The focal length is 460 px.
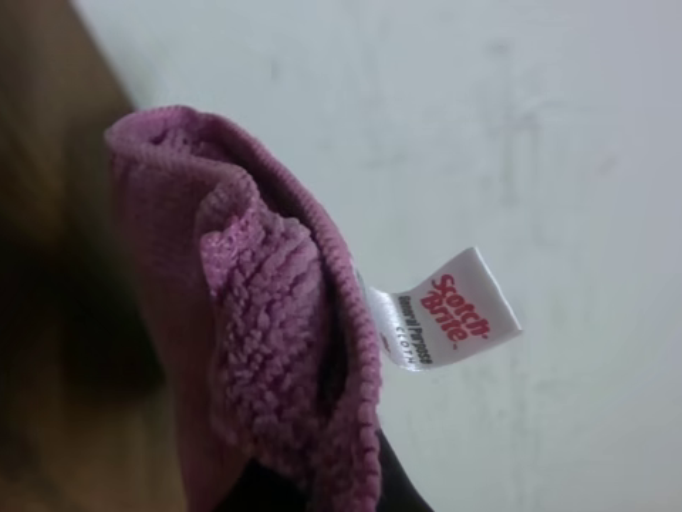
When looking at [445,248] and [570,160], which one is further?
[445,248]

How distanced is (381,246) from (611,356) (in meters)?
0.180

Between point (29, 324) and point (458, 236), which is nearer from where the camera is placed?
point (29, 324)

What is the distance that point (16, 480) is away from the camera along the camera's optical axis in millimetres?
132

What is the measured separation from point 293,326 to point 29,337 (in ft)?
0.338

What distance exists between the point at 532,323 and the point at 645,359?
0.085m

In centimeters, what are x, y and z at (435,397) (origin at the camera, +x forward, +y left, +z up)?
(37.6, -7.6, -11.4)

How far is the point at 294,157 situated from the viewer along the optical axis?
0.804 feet

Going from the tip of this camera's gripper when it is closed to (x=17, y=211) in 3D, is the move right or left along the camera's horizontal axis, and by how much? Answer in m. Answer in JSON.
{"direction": "left", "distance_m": 0.095}

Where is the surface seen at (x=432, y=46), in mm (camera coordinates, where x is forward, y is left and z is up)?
(202, -40, 91)

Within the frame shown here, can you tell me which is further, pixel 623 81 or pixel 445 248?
pixel 445 248

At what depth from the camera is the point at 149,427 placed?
18.6 centimetres

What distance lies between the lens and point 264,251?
91mm

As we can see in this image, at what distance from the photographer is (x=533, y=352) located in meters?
0.325

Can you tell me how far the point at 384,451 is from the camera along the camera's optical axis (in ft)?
0.231

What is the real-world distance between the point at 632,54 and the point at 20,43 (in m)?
0.232

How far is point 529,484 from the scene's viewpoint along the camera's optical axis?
17.96 inches

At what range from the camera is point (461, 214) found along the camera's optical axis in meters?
0.257

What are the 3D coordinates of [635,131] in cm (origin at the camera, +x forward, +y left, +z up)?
(21.7, -13.5, 5.7)

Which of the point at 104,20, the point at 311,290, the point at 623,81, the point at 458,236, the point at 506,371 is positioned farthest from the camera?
the point at 506,371

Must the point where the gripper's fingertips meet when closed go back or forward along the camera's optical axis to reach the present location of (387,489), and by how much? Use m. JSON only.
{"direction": "back", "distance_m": 0.036}

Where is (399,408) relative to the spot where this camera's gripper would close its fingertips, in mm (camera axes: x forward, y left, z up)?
(299, -55, -96)

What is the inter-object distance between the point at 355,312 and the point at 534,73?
0.169m

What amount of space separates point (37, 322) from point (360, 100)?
163mm

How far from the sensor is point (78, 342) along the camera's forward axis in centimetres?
15.6

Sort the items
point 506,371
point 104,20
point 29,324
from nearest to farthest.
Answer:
point 29,324 → point 104,20 → point 506,371

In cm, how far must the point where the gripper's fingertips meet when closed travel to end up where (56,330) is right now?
10.4
